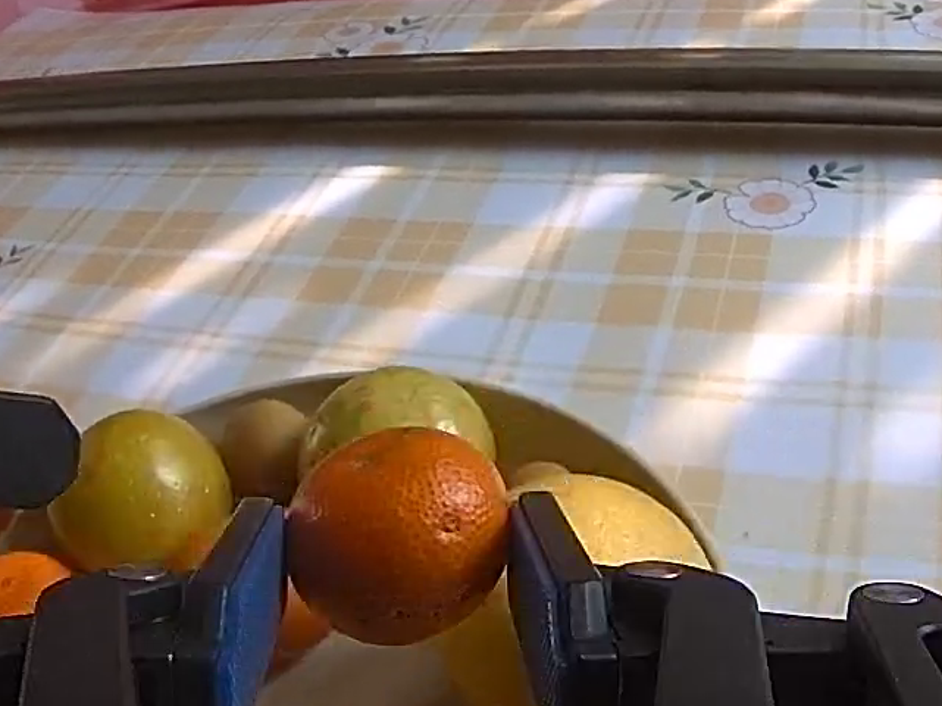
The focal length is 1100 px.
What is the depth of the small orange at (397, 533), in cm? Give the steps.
Actual span ≈ 2.9 cm
Edge pixels: (397, 427), (397, 644)
Span in pixels = 644 - 427 = 217 px
Distance = focal length · actual span / span in pixels = 1100 · 2.9 / 217 = 14.7 cm
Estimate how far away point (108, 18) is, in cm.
68.2
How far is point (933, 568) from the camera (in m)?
0.231
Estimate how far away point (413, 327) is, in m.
0.351
